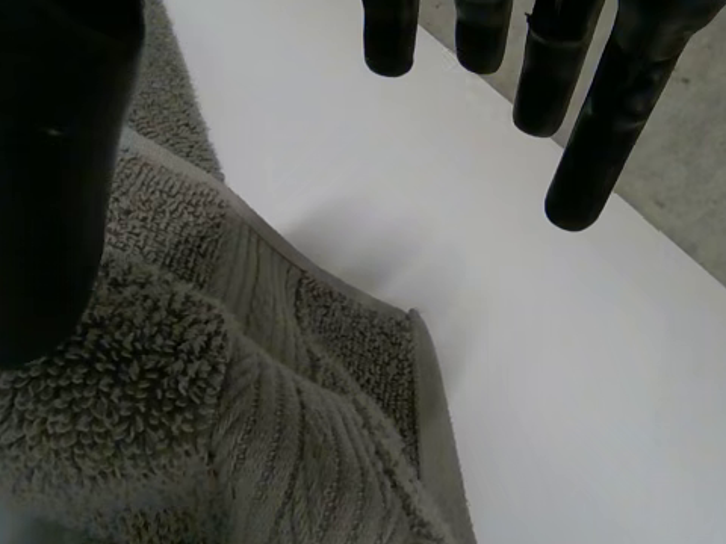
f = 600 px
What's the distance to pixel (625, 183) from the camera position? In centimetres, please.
I'd estimate 56.8 cm.

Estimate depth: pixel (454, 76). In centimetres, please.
It's about 54.1 cm away.

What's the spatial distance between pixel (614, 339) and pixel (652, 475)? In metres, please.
About 0.094 m.

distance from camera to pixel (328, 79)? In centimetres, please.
Maybe 39.3 cm.

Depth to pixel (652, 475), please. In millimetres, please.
Roughly 293 mm.

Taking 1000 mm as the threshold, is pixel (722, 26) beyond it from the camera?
Nope.

